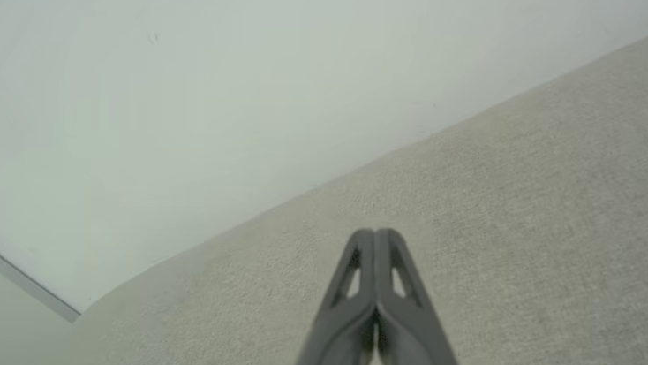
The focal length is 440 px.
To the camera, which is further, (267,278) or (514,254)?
(267,278)

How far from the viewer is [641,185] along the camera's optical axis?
24.0cm

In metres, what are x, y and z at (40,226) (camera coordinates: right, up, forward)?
(-0.601, -0.095, 0.970)

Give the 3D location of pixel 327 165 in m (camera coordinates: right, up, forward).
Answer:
(0.008, 0.029, 0.724)

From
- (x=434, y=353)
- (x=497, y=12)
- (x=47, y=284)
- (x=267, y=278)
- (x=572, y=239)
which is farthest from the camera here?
(x=47, y=284)

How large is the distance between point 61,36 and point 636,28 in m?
0.82

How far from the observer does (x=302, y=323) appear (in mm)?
329

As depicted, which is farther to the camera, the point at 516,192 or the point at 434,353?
the point at 516,192

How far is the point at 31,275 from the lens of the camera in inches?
42.68

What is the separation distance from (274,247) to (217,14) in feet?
1.18

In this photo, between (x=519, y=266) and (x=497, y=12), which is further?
(x=497, y=12)

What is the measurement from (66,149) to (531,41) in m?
0.80

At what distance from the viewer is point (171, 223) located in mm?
880

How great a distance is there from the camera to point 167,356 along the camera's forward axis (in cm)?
41.3

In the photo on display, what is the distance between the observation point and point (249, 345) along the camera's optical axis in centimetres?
34.6

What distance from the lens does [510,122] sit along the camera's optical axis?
0.39 metres

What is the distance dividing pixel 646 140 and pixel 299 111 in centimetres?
49.3

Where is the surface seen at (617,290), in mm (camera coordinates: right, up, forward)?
(148, -54, 199)

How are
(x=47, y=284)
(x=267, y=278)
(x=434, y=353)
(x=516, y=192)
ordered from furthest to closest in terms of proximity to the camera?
(x=47, y=284), (x=267, y=278), (x=516, y=192), (x=434, y=353)

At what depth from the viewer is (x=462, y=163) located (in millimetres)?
378

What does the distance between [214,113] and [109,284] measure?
57.4 cm

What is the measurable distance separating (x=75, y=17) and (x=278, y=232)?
1.552ft

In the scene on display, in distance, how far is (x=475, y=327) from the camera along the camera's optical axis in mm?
231
